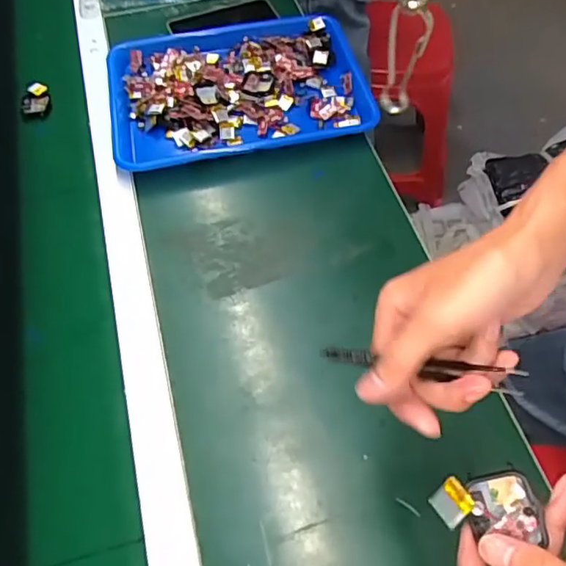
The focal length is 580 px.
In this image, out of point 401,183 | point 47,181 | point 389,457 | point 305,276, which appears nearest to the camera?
point 389,457

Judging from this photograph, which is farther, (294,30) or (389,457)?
(294,30)

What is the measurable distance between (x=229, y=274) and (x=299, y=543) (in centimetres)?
27.1

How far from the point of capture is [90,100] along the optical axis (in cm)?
80.0

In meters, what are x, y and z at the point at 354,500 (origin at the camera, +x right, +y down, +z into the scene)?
(0.062, 0.185, 0.508)

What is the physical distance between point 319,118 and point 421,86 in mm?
643

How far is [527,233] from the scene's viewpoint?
312mm

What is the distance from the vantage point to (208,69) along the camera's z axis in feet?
2.543

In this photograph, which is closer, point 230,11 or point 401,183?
point 230,11

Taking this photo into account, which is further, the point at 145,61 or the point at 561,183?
the point at 145,61

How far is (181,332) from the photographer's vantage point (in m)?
0.596

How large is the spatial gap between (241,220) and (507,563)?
0.452m

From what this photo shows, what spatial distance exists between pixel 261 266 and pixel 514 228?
0.350m

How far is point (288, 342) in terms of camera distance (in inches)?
22.93

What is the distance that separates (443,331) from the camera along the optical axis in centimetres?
31.2

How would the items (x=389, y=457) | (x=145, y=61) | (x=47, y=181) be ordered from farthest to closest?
(x=145, y=61), (x=47, y=181), (x=389, y=457)

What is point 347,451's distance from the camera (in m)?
0.527

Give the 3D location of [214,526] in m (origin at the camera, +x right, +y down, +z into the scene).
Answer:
(-0.056, 0.201, 0.496)

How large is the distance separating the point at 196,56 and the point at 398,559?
660 mm

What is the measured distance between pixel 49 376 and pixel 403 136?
4.537 feet

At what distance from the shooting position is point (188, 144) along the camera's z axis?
0.724 m

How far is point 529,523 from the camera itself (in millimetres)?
318

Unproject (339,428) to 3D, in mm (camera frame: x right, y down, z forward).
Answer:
(52, 132, 537)
